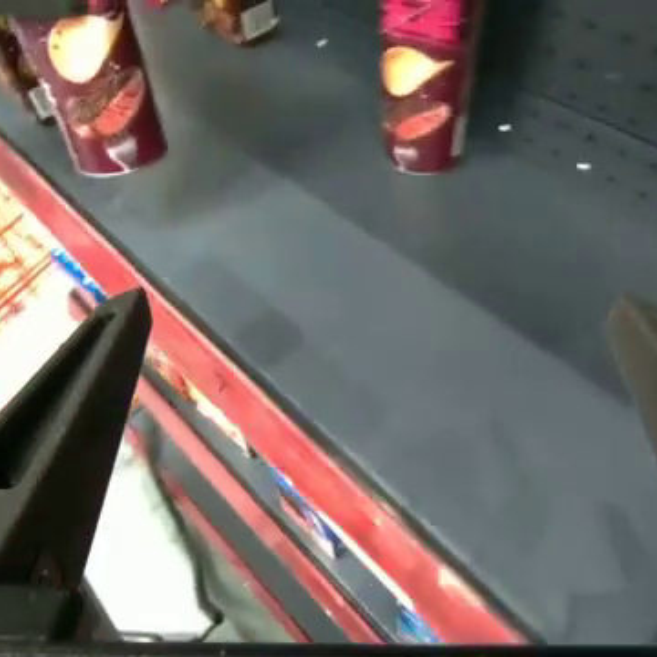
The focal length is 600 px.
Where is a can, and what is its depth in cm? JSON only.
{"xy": [429, 28], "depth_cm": 38.8}
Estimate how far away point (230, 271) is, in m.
0.425
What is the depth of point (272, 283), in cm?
41.7
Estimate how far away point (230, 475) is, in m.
0.735
